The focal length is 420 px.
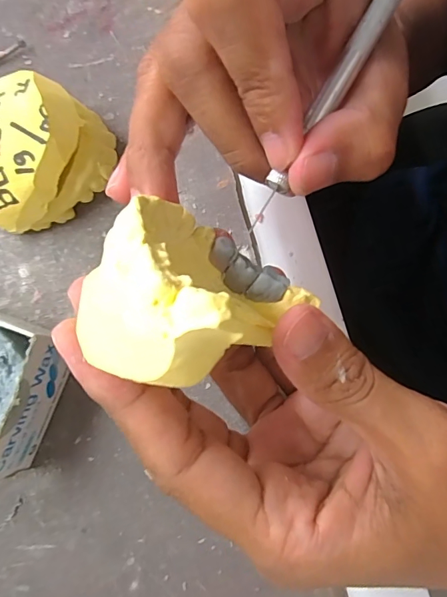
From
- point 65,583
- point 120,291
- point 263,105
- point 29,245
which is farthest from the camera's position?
point 29,245

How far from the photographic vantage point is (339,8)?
0.393 ft

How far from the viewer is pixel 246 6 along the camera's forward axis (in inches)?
3.72

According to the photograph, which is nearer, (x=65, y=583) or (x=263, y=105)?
(x=263, y=105)

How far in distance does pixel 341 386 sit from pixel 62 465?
12.7 centimetres

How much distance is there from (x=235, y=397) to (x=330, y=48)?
4.77 inches

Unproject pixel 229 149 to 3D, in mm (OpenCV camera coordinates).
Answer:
(4, -44, 123)

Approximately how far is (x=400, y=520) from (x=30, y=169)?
177 millimetres

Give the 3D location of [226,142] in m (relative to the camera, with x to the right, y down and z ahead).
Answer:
(0.003, -0.046, 0.122)

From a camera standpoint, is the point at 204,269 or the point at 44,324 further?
the point at 44,324

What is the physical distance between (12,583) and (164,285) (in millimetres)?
163

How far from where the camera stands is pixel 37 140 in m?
0.172

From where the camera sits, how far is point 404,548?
108 mm

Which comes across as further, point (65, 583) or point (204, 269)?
point (65, 583)

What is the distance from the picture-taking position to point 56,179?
0.178m

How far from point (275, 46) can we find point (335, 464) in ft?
0.416

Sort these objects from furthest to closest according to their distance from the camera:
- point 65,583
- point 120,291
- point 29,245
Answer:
point 29,245 > point 65,583 > point 120,291

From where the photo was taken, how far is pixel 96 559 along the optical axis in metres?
0.174

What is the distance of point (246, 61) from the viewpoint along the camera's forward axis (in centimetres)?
10.2

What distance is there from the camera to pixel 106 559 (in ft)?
0.570

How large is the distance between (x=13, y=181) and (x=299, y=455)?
5.87 inches

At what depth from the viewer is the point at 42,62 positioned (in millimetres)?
219

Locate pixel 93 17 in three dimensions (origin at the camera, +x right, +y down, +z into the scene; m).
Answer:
(-0.061, -0.142, 0.221)
